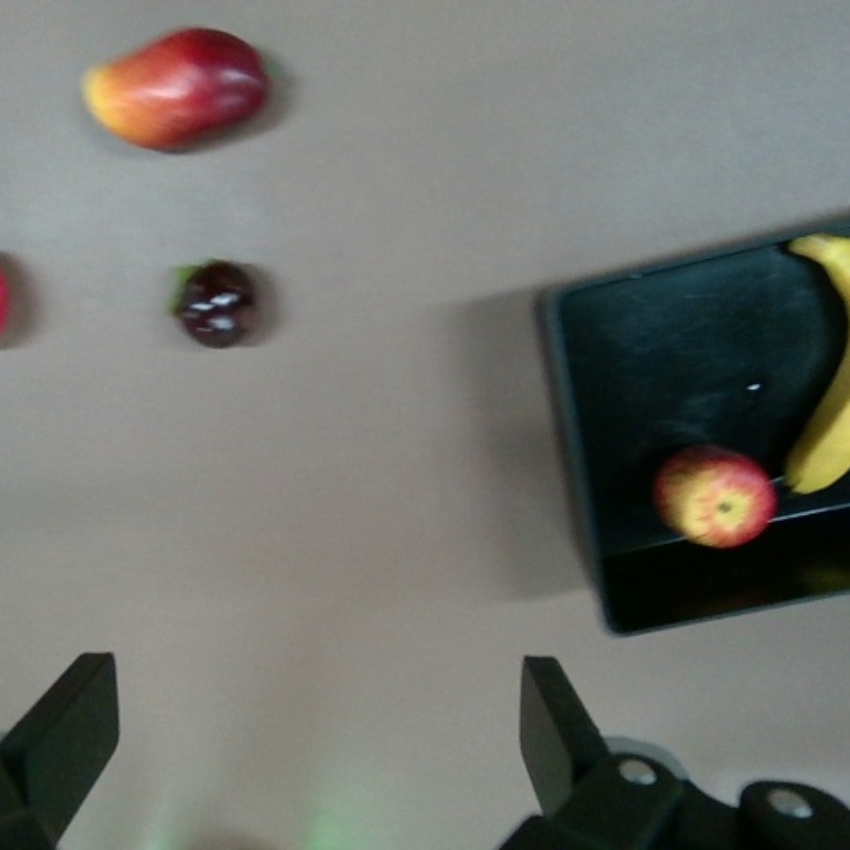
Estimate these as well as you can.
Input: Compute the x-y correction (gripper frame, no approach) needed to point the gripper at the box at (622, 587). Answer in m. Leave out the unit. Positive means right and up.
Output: (+0.207, -0.085)
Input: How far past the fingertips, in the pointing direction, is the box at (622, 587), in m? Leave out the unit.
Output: 0.347
